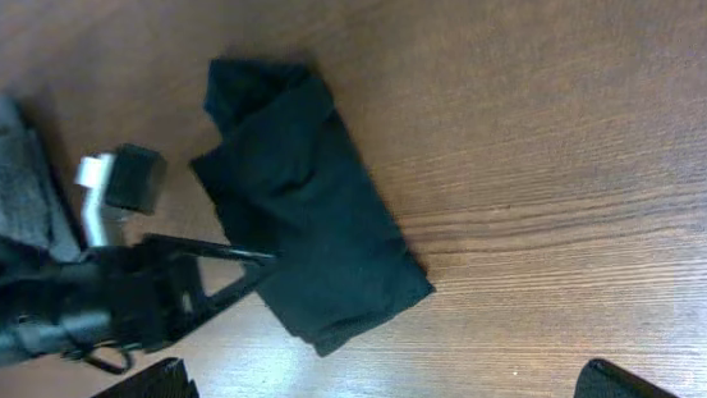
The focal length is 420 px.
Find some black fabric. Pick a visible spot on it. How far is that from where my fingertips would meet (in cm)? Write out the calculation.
Where the fingertips would meet: at (382, 381), depth ≈ 9.5 cm
Black fabric: at (283, 174), depth ≈ 31.7 cm
Ahead = object depth - fingertip depth = 31.7 - 9.5 = 22.2 cm
Right of the fingertips ≈ -7.7 cm
Down from the fingertips ≈ -7.6 cm
Straight-line distance = sqrt(ahead^2 + right^2 + down^2) = sqrt(22.2^2 + (-7.7)^2 + (-7.6)^2) = 24.7 cm
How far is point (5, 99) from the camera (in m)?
0.47
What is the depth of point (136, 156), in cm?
27.3
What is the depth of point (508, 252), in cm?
27.4
